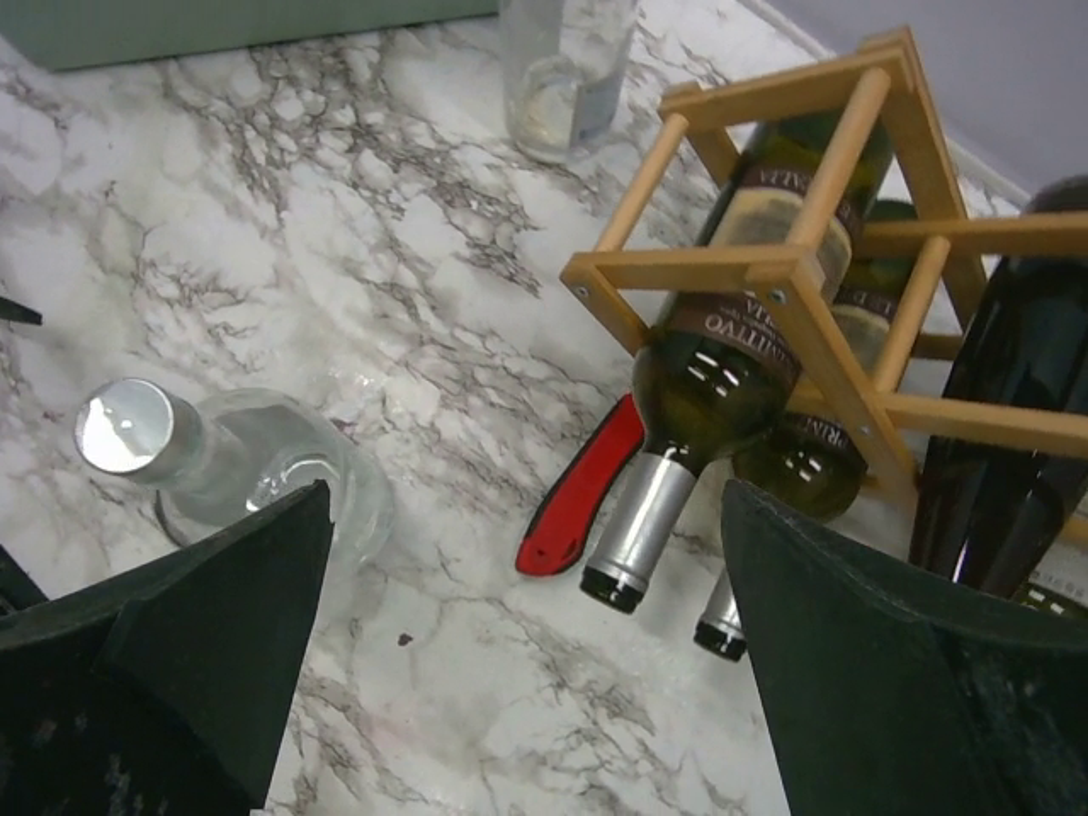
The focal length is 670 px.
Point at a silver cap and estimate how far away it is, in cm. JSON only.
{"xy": [138, 432], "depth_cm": 21.8}
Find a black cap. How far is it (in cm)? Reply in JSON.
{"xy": [602, 587], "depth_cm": 28.7}
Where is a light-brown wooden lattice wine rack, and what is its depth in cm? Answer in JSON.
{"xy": [878, 84], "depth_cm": 27.1}
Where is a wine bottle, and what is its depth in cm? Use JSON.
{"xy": [716, 369], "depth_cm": 29.2}
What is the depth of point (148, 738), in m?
0.082
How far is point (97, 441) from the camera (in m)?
0.216
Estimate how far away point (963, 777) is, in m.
0.066
